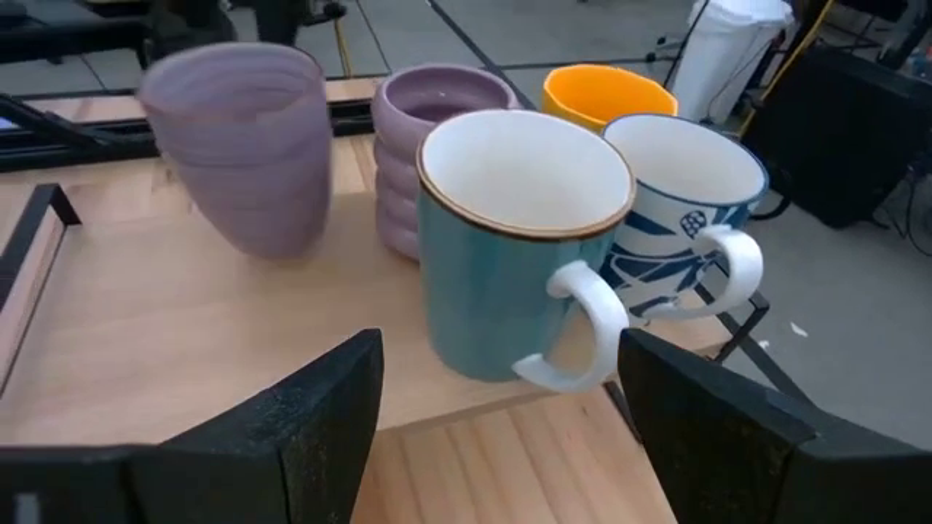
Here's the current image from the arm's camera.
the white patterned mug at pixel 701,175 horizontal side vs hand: right
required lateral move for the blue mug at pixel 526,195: right
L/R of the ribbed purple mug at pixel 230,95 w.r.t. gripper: left
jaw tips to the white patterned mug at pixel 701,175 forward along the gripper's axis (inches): 7
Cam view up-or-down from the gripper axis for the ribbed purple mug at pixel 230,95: up
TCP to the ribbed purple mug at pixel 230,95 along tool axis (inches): 7
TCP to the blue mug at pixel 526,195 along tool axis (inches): 4
